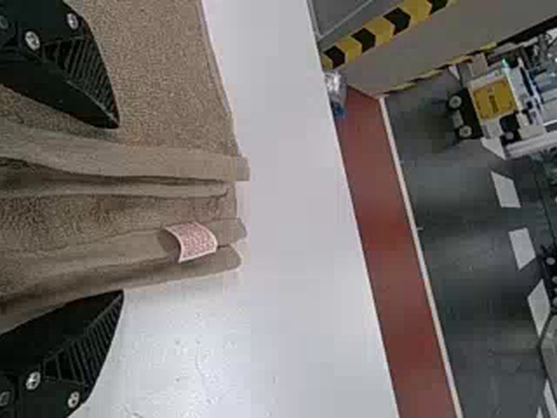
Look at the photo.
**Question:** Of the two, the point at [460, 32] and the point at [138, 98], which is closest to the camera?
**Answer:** the point at [138, 98]

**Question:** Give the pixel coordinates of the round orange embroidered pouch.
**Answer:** not in frame

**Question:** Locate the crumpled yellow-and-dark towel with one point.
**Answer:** not in this picture

